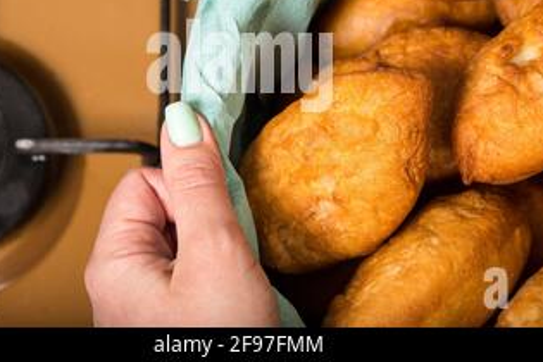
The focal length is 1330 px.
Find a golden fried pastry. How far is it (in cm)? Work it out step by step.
Pixel: (438, 266)
Endpoints: (331, 326), (523, 216)
Span in the image = √((523 - 331)² + (326 - 216)²) = 221 px
Real span ≈ 10.0 cm
Distance = focal length · real span / span in the image = 1330 · 10.0 / 221 = 60.2 cm
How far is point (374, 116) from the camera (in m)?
0.61
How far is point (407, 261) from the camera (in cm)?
59.9
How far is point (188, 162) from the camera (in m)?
0.60
